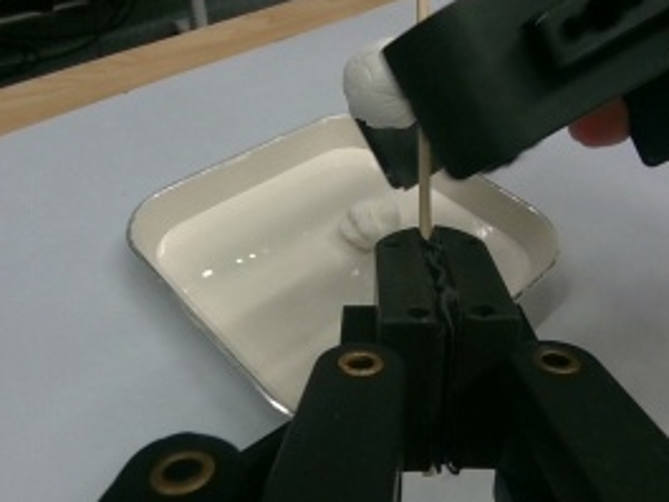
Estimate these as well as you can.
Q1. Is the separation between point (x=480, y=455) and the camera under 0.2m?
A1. yep

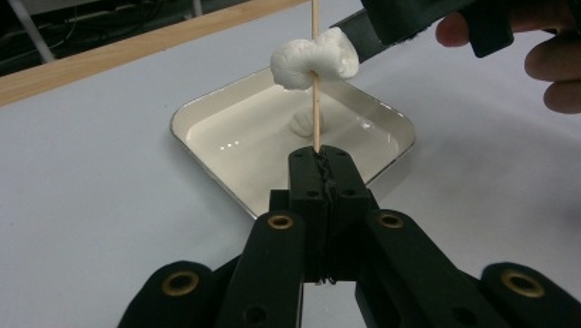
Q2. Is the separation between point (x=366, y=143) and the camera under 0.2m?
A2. nope

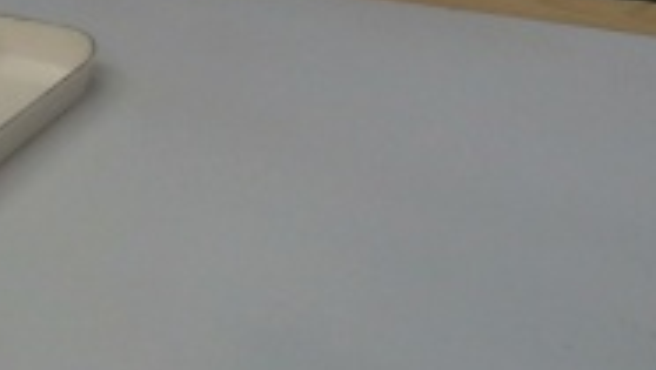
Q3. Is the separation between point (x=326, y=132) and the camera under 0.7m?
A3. yep

